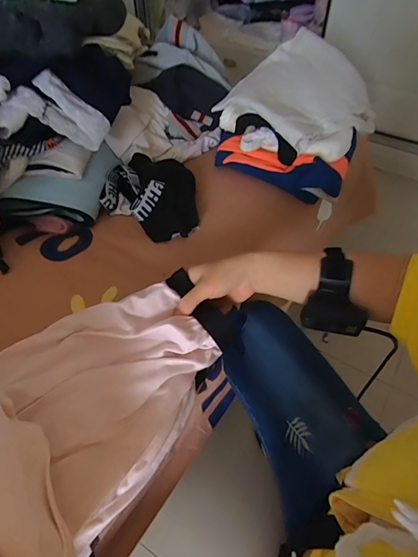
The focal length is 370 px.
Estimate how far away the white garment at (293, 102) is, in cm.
69.4
